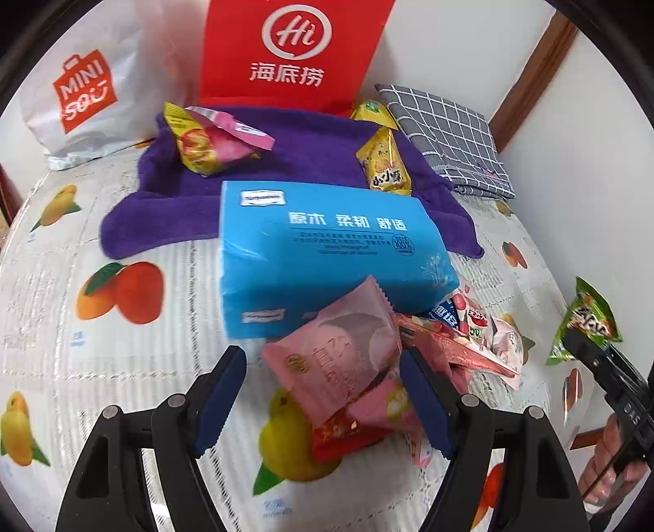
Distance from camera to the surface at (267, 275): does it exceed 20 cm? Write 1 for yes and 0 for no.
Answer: 0
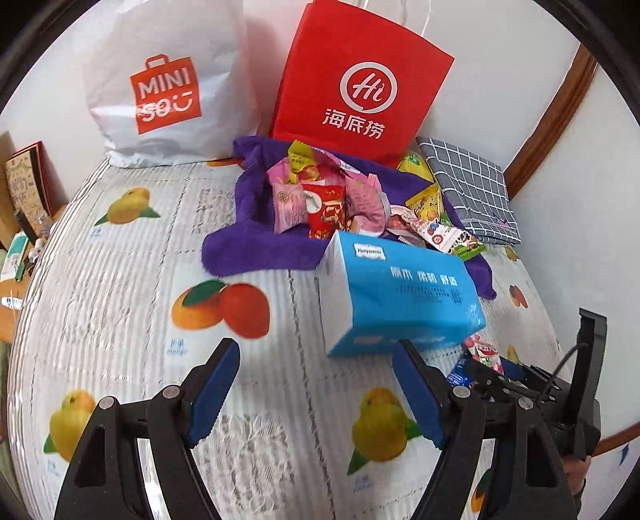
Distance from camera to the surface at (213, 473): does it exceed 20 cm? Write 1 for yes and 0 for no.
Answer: 0
